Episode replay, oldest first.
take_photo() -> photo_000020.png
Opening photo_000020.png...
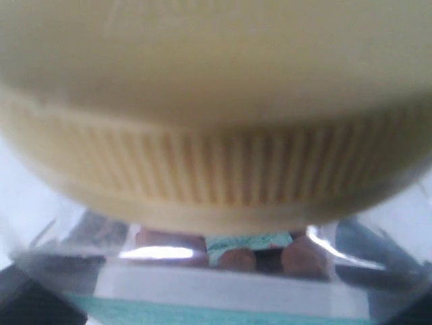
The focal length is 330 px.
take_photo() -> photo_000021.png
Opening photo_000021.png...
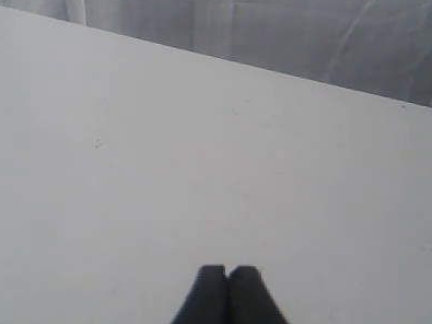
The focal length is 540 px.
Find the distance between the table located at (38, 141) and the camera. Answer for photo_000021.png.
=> roughly 50.0 centimeters
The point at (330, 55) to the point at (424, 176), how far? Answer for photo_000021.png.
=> roughly 33.5 centimeters
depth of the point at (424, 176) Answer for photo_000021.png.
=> roughly 52.1 centimeters
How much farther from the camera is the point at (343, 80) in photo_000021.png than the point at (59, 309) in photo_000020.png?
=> 72.5 centimeters
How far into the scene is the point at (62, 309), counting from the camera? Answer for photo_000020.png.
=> roughly 9.2 centimeters
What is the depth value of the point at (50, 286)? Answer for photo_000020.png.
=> roughly 8.7 centimeters
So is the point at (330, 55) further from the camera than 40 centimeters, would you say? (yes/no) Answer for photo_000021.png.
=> yes
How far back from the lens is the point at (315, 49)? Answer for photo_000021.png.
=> roughly 80.9 centimeters
